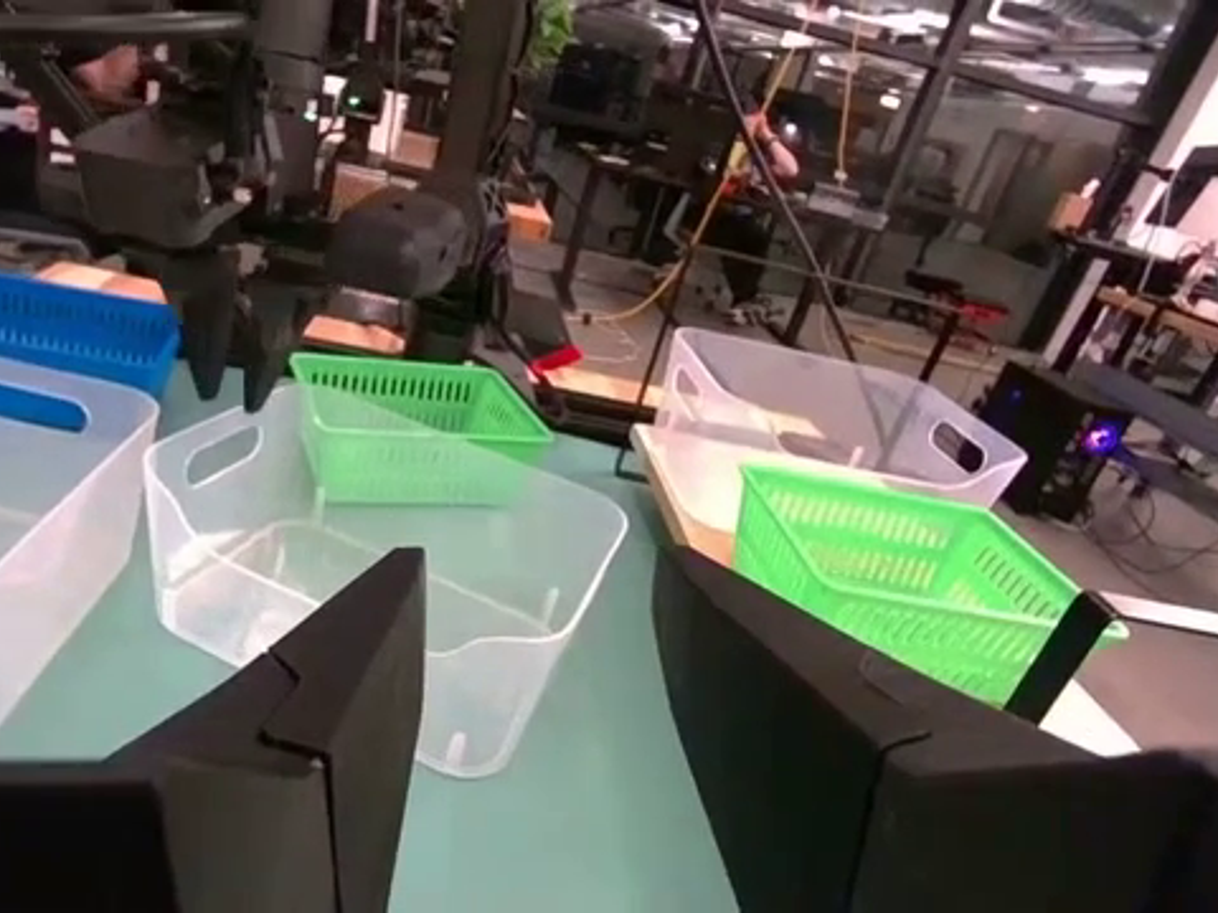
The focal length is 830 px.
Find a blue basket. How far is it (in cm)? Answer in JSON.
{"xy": [6, 315], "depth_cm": 53.9}
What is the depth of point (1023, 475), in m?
3.002
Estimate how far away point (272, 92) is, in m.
0.323
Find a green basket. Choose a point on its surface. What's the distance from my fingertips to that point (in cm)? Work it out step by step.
Where the fingertips would meet: pixel (570, 596), depth ~ 10.9 cm
Green basket: pixel (394, 417), depth ~ 46.1 cm
Forward = object depth - fingertip depth = 46.1 - 10.9 = 35.2 cm
Right of the fingertips ~ -6.3 cm
Down from the fingertips ~ -4.0 cm
Total distance = sqrt(forward**2 + right**2 + down**2) = sqrt(35.2**2 + (-6.3)**2 + (-4.0)**2) = 36.0 cm
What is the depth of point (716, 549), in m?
0.469
